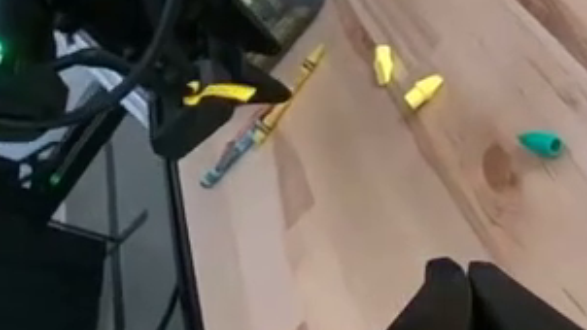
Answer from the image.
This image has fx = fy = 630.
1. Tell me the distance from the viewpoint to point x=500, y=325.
0.076 m
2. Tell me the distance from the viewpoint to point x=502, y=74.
0.336 m
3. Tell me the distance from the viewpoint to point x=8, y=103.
0.298 m
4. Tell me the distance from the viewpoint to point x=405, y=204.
0.359 m
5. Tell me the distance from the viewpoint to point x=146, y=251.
2.606 m
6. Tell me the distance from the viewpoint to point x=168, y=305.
0.512 m
